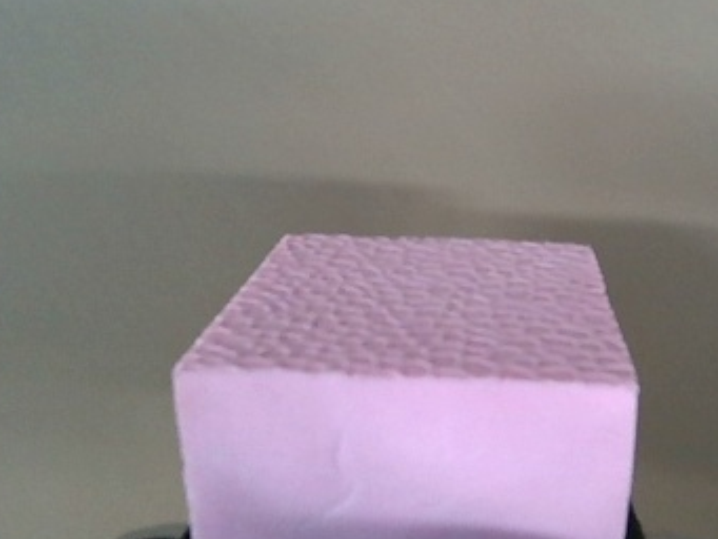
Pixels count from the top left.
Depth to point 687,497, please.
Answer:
0.250 m
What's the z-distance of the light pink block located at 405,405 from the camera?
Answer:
0.106 m
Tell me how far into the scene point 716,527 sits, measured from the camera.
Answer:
0.252 m
